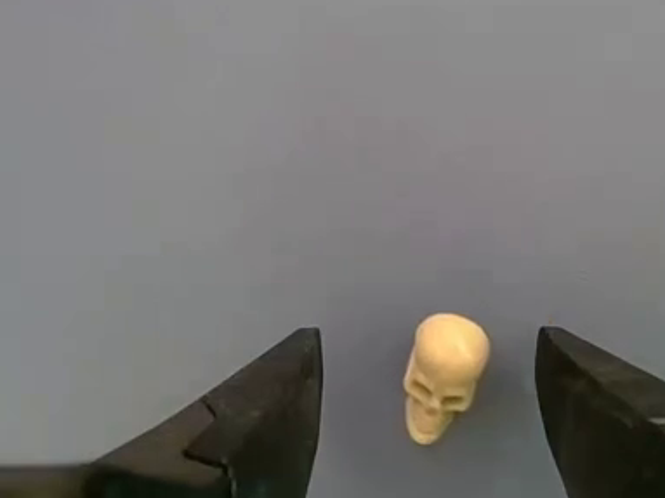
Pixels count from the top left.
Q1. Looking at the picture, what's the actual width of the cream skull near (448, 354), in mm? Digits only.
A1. 13

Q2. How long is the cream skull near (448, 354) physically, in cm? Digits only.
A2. 2.6

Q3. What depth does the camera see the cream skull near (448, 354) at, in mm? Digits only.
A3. 103

